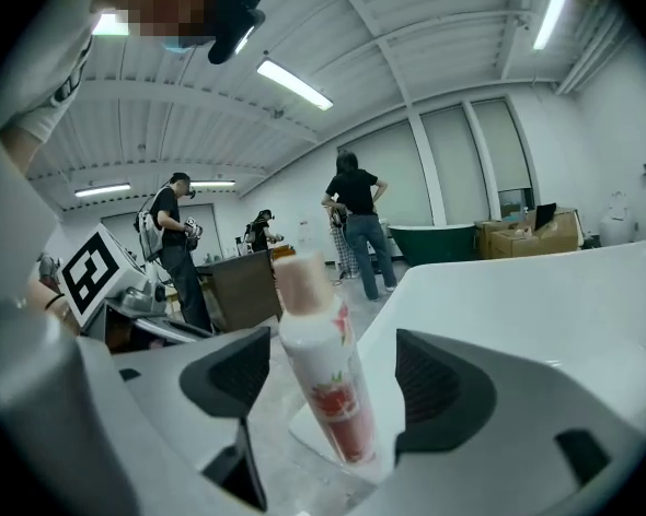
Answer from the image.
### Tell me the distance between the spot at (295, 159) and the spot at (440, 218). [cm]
343.0 centimetres

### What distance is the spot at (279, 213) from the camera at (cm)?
446.8 centimetres

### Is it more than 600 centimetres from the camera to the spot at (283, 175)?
no

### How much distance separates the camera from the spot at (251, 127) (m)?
2.369 metres

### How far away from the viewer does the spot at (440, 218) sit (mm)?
2421 millimetres

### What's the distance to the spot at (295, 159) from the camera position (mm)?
3617 millimetres

